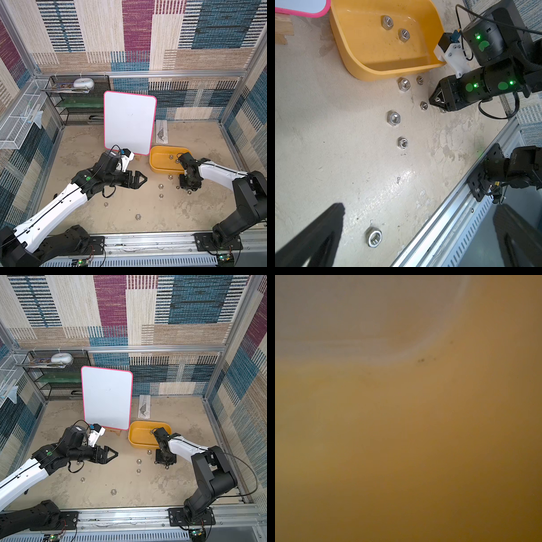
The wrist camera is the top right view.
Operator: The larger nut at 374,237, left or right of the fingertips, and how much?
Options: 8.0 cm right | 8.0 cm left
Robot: 8.0 cm left
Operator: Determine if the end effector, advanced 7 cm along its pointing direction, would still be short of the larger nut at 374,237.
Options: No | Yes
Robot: Yes
